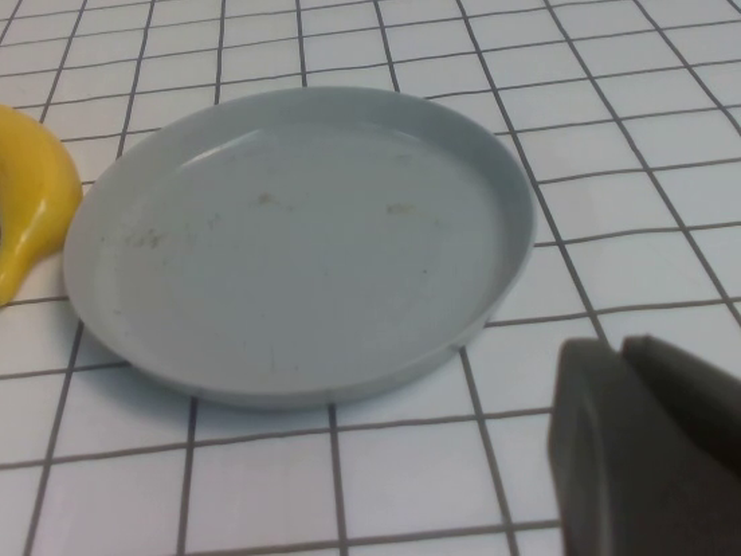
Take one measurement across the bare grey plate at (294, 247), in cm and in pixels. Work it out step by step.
Actual span ≈ 18.4 cm
Edge pixels: (66, 281), (533, 214)
Span in pixels = sqrt((533 - 66)^2 + (281 - 214)^2) = 472 px
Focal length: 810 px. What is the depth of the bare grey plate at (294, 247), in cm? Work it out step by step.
Distance from the camera = focal length * actual span / span in pixels = 810 * 18.4 / 472 = 31.6 cm
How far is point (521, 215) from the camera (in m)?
0.322
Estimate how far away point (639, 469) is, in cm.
8.0
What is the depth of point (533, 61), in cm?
43.1
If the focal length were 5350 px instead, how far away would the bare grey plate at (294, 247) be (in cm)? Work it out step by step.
Distance from the camera = focal length * actual span / span in pixels = 5350 * 18.4 / 472 = 208.6 cm
